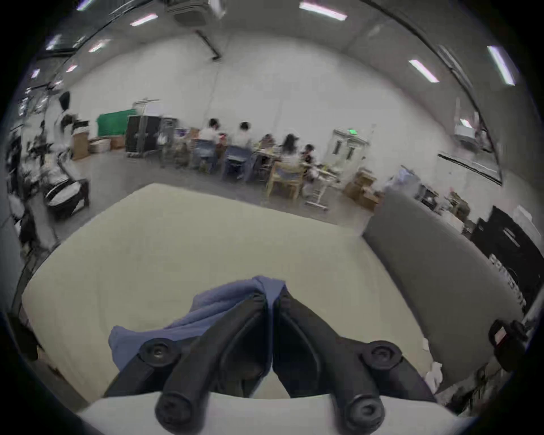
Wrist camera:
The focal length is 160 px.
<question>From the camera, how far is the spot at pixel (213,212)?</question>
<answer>1.07 m.</answer>
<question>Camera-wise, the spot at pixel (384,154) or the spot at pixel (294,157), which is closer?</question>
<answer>The spot at pixel (294,157).</answer>
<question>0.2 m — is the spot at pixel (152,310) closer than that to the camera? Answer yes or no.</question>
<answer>No.</answer>
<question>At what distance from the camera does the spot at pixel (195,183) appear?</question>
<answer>2.76 m.</answer>
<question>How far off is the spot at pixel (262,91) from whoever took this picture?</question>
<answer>4.44 m.</answer>
